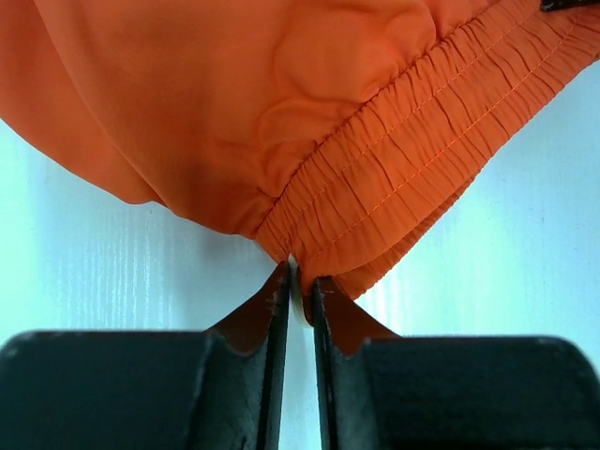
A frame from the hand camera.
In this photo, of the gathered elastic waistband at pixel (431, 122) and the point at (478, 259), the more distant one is the point at (478, 259).
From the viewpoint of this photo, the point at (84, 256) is 0.148 m away.
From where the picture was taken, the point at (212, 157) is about 0.141 m away.
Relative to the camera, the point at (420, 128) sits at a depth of 0.141 m.
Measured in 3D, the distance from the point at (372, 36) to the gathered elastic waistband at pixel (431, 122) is 0.042 m.
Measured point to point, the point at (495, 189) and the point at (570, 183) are 0.042 m apart.
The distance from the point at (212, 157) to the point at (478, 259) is 0.131 m.
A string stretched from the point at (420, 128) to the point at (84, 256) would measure 0.147 m.
